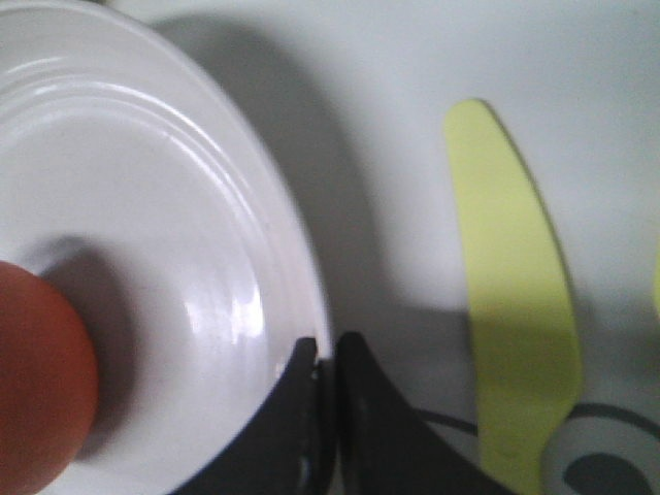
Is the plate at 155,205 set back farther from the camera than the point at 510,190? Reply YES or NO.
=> YES
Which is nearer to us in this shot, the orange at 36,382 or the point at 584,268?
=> the point at 584,268
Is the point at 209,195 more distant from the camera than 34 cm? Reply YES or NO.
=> NO
